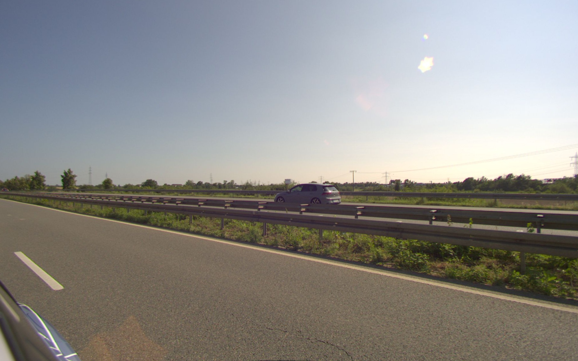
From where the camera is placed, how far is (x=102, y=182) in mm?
69144

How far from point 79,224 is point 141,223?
88.6 inches

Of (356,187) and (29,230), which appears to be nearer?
(29,230)

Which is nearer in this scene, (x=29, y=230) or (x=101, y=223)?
(x=29, y=230)

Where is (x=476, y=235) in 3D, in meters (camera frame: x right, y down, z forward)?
(3.15, 0.90, 4.93)

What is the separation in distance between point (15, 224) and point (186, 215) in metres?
6.66

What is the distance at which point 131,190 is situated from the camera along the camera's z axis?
167 ft

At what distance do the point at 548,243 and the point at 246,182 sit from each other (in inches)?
1381

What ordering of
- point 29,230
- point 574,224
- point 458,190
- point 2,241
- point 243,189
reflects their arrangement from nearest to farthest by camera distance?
point 574,224 < point 2,241 < point 29,230 < point 458,190 < point 243,189

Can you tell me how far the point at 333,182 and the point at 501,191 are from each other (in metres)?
9.68

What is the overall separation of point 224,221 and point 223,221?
0.14 m

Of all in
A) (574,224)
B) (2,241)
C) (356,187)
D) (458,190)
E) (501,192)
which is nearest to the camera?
(574,224)

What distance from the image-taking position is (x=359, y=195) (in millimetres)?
14927

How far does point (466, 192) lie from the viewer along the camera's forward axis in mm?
18095

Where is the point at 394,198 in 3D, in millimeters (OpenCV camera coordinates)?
(8954, 1504, 24408)

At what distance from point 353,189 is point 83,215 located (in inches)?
556

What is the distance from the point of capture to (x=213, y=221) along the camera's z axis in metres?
11.3

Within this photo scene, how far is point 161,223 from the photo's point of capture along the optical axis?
1117 centimetres

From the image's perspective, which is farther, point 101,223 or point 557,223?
point 101,223

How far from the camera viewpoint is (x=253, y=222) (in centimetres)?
1033

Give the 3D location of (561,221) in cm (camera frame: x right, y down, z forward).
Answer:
(548, 82, 594)

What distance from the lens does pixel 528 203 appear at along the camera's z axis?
53.5ft

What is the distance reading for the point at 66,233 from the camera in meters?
9.39
